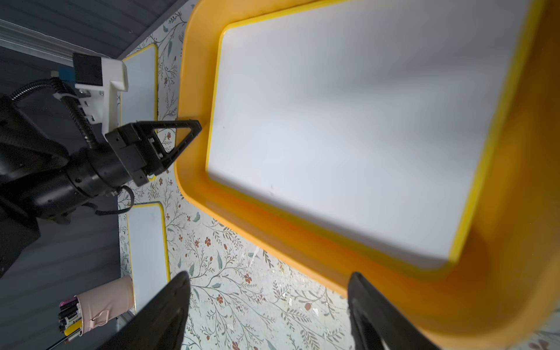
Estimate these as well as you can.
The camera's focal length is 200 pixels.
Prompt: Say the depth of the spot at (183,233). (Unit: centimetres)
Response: 41 cm

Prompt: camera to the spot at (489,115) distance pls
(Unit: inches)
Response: 6 in

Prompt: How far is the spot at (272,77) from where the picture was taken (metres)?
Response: 0.25 m

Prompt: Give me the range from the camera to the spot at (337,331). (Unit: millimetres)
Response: 228 mm

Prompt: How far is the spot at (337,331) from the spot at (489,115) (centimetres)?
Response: 24 cm

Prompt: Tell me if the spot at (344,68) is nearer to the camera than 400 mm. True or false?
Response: true

